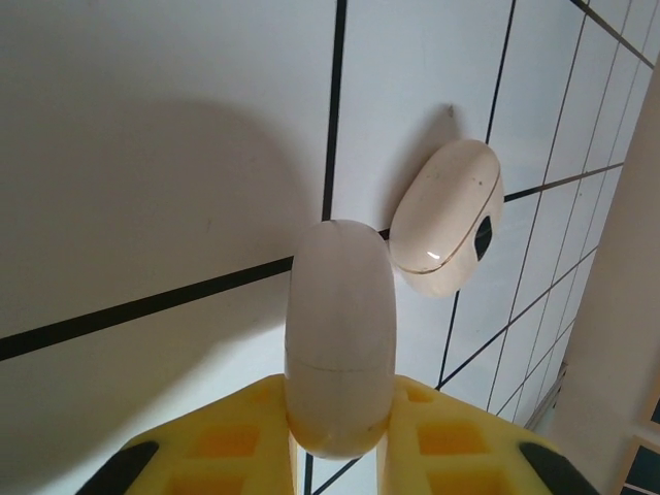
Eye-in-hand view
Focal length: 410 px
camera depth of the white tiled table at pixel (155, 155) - 7.6 centimetres.
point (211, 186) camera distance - 8.6 centimetres.
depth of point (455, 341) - 22.2 centimetres.
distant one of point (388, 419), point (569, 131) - Point (569, 131).
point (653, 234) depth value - 51.0 centimetres.
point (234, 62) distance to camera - 8.2 centimetres.
